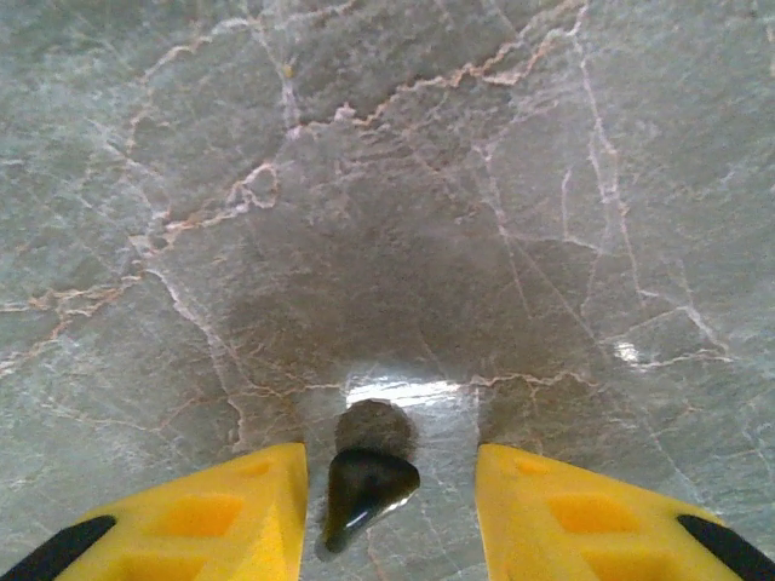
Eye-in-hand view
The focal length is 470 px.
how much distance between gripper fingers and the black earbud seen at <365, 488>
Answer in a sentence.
Distance from the claw tips to the black earbud seen at <365, 488> is estimated at 0.9 centimeters.
